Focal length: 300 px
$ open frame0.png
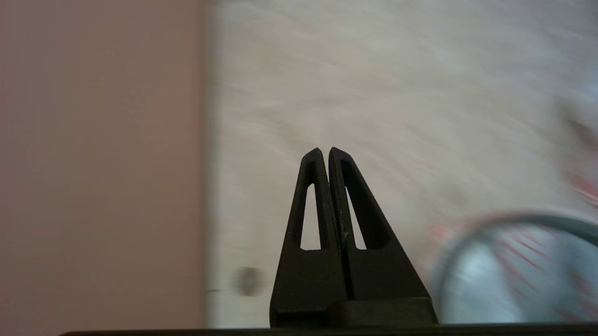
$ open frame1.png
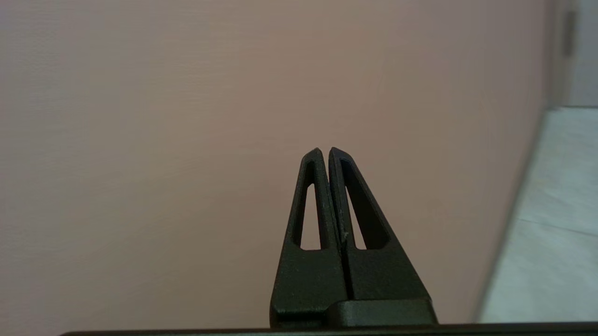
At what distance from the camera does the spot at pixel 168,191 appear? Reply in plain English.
From the lens, the spot at pixel 168,191 is about 221 mm away.
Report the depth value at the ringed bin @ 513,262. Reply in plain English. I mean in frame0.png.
The z-distance from the camera to the ringed bin @ 513,262 is 388 mm.
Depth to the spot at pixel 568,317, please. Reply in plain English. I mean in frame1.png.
The z-distance from the camera to the spot at pixel 568,317 is 626 mm.
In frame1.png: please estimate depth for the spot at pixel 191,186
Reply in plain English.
Measured from the camera, the spot at pixel 191,186 is 232 mm away.
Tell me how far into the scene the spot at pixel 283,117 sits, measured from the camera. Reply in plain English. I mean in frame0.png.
The spot at pixel 283,117 sits 816 mm from the camera.
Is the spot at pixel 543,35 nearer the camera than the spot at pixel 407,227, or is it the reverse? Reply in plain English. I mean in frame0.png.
The spot at pixel 543,35 and the spot at pixel 407,227 differ in depth, and the closer of them is the spot at pixel 407,227.
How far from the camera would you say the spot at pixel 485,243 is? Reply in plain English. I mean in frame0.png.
The spot at pixel 485,243 sits 374 mm from the camera.
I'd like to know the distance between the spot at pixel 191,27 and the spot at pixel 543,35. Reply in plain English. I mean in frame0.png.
distance from the spot at pixel 191,27 to the spot at pixel 543,35 is roughly 939 mm
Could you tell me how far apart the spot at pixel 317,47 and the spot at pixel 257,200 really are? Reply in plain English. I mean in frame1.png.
The vector from the spot at pixel 317,47 to the spot at pixel 257,200 has a length of 156 mm.
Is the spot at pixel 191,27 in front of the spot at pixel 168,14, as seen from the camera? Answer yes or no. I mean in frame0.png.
no
